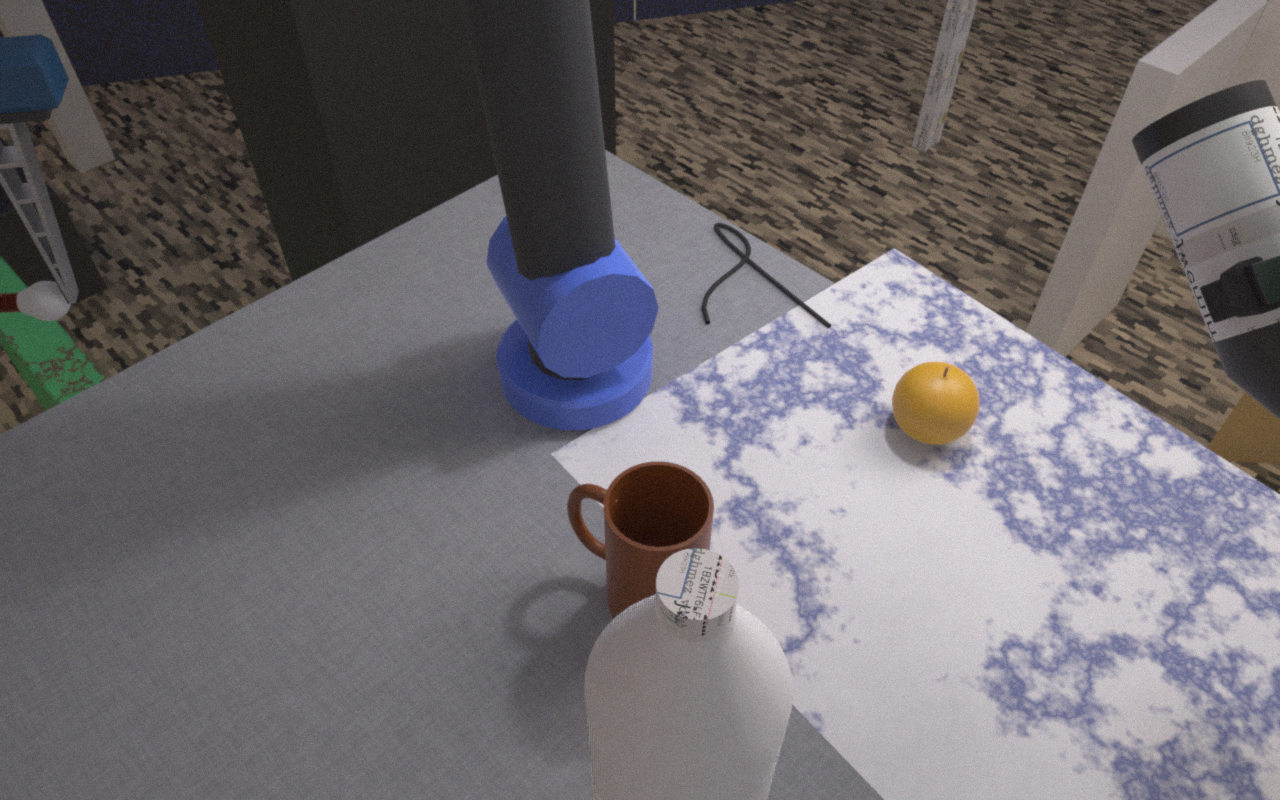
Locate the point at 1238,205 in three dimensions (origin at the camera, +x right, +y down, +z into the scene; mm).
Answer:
(303, -99, 485)

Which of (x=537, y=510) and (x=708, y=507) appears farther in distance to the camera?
(x=537, y=510)

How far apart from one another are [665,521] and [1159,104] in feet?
4.65

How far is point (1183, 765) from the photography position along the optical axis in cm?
61.5

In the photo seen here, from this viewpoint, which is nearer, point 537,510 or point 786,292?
point 537,510

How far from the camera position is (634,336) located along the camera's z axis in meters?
0.76

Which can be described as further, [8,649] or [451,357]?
[451,357]

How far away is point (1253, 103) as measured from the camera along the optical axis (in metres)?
0.49

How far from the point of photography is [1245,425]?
1911 millimetres

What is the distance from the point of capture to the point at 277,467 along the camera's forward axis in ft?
2.55

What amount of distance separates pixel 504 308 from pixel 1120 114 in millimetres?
1318

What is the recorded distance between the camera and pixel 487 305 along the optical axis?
0.91m

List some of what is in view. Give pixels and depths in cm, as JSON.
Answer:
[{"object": "bottle", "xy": [687, 692], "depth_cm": 36.0}, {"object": "bulb", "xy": [37, 301], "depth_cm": 56.8}]

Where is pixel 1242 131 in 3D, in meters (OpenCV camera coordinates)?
(0.305, -0.136, 0.484)

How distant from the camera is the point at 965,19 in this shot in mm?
2493

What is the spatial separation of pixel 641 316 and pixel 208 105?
266.9 centimetres

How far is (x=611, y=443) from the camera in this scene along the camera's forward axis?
794 mm

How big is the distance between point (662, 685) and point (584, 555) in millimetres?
362
